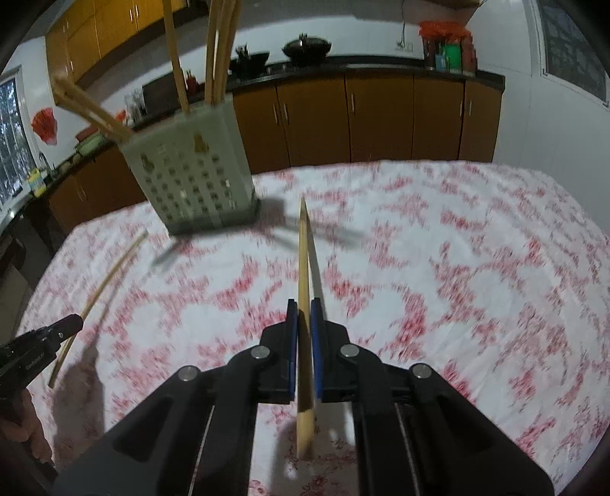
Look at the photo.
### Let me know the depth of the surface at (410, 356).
14.0 cm

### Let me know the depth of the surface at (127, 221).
34.9 cm

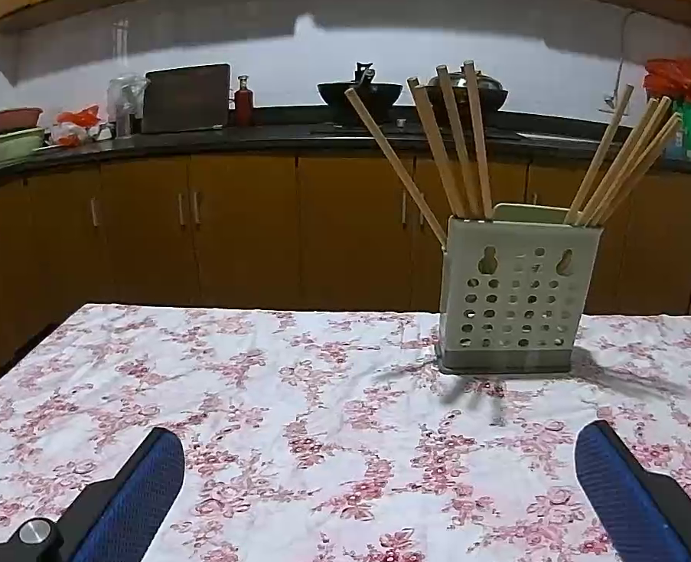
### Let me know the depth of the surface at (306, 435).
33.9 cm

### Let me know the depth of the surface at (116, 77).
196.3 cm

